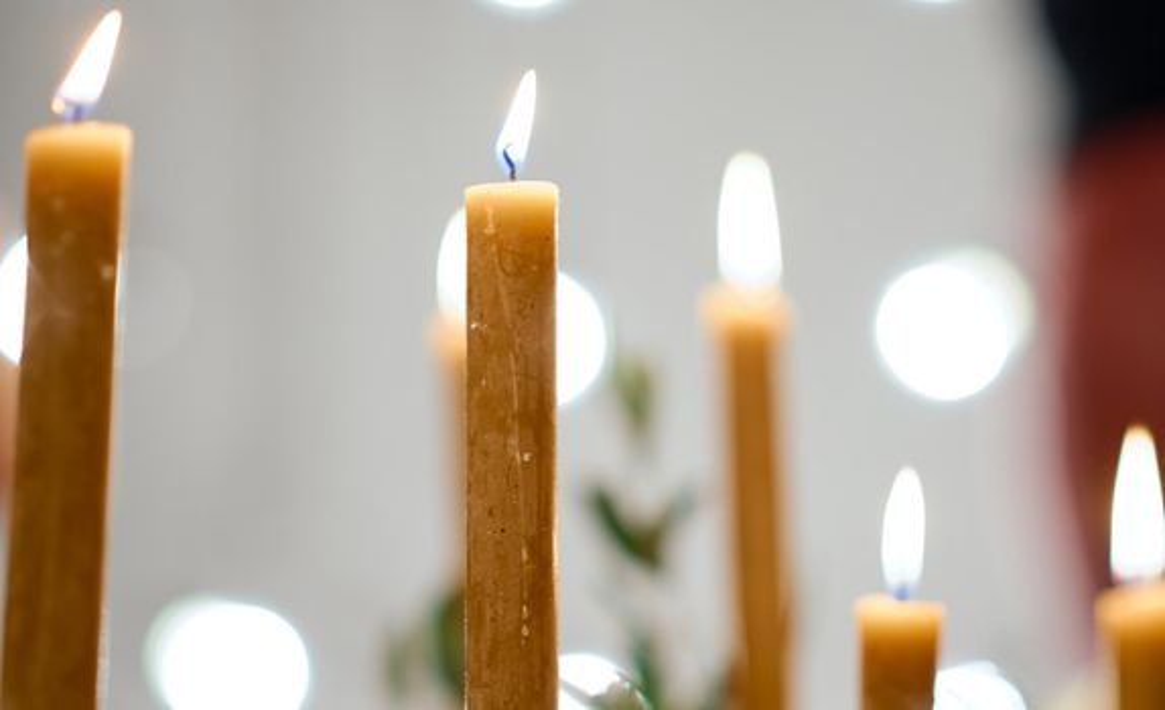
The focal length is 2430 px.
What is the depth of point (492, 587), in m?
0.459
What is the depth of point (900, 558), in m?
0.529
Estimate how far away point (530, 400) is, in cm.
46.1
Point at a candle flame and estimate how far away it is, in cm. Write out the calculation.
Location: (749, 224)
Endpoints: (745, 153), (751, 287)
Size in the image = √((751 - 745)² + (287 - 153)²) = 134 px
Real size ≈ 3.7 cm
Depth = focal length × real size / size in the image = 2430 × 3.7 / 134 = 67.1 cm
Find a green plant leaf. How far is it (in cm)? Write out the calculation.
Location: (449, 642)
Endpoints: (449, 589), (453, 698)
Size in the image = √((453 - 449)² + (698 - 589)²) = 109 px
Real size ≈ 3.1 cm
Depth = focal length × real size / size in the image = 2430 × 3.1 / 109 = 69.1 cm
